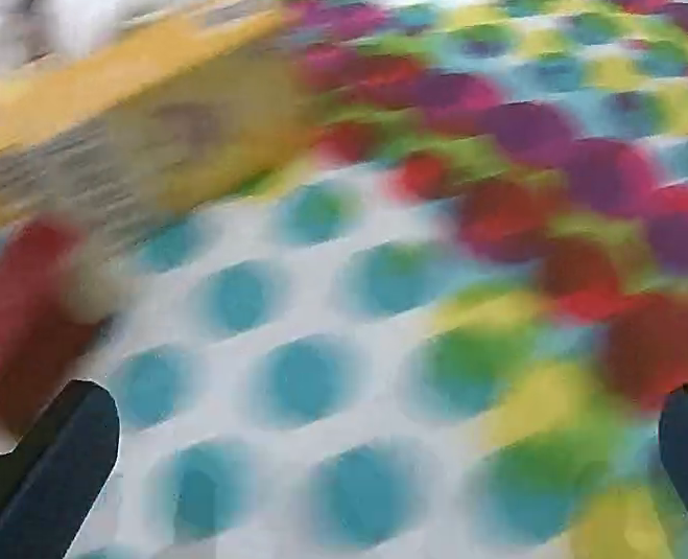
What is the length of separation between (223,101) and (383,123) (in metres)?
0.06

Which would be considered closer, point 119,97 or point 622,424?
point 622,424

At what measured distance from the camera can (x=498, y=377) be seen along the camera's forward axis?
14.9 cm

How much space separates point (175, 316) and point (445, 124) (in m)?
0.10

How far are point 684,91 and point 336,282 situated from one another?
0.14m

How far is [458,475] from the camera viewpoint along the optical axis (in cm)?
13.6

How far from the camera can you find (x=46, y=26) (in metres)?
0.22

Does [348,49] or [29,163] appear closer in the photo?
[29,163]

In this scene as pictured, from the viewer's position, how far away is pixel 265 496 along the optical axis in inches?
5.56

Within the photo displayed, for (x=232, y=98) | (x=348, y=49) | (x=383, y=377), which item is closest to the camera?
(x=383, y=377)

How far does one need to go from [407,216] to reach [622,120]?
0.265 feet

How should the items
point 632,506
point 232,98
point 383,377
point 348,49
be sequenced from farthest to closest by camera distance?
1. point 348,49
2. point 232,98
3. point 383,377
4. point 632,506

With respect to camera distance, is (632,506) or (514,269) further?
(514,269)

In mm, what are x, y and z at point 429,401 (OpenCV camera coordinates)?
(20, 29, 149)

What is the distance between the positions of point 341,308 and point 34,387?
8.5 centimetres

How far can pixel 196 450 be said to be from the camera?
0.15m

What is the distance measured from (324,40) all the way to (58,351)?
0.530 feet

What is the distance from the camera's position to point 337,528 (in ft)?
0.44

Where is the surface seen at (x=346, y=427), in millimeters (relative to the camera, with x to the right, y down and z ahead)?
(0, 35, 148)

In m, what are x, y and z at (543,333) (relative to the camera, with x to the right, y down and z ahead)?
(0.049, 0.014, 0.153)

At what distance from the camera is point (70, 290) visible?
0.16 meters

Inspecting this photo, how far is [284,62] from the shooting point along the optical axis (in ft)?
0.59

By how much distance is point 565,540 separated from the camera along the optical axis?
0.12 metres
